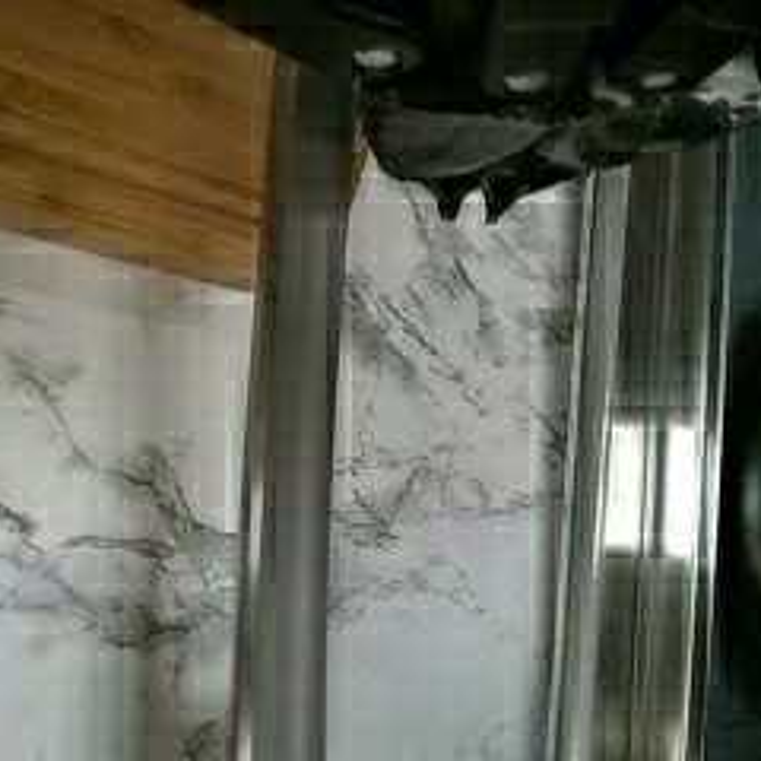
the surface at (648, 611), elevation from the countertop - 1.5 in.
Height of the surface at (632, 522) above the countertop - 1.2 in.
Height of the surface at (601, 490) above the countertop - 0.7 in.
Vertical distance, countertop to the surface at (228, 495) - 0.0 in.
